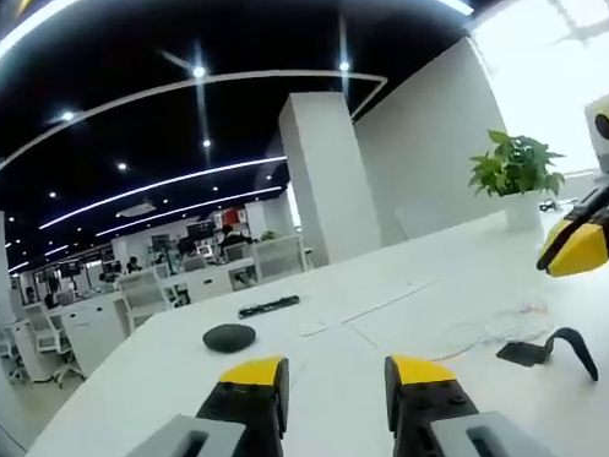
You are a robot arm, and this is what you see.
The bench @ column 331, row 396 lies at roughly 0.21 m from the camera.
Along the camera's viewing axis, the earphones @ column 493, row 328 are 0.23 m out.
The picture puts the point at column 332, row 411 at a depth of 0.19 m.
